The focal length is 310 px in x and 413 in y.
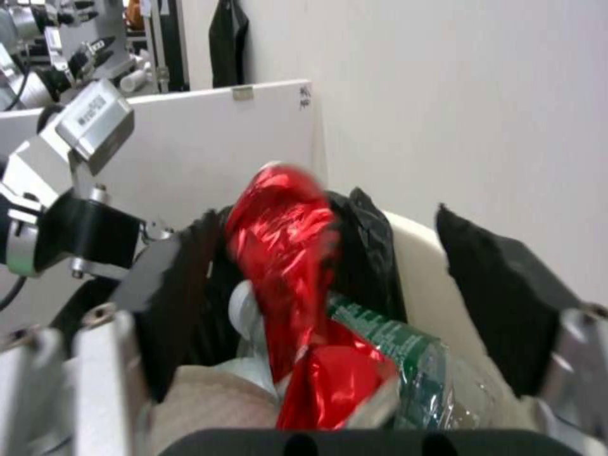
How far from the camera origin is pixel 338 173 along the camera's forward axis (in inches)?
28.87

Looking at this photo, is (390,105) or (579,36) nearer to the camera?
(579,36)

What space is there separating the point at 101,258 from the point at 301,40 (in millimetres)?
698

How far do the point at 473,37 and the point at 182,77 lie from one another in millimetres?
2159

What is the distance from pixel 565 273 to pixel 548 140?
12.5 centimetres

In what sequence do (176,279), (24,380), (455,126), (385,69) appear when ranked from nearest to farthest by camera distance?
1. (24,380)
2. (176,279)
3. (455,126)
4. (385,69)

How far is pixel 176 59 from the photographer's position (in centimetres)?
214.3

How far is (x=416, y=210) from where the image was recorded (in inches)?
22.03

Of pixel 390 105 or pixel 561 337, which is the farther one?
pixel 390 105

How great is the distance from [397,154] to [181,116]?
40.9 cm

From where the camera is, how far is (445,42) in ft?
1.491

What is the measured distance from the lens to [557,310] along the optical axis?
79mm

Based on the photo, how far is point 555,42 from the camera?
348 mm

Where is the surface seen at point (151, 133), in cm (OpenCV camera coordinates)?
(-27.7, -12.8, 56.4)

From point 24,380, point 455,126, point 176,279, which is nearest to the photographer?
point 24,380

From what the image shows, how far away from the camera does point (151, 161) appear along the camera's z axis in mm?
581

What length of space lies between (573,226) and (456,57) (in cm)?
22.4

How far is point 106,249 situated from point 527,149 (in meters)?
0.459

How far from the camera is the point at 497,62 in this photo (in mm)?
401

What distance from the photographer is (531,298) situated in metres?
0.084

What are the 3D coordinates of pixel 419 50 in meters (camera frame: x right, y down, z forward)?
(0.187, -0.211, 0.495)

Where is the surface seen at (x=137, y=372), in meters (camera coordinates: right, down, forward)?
(-0.041, 0.027, 0.077)
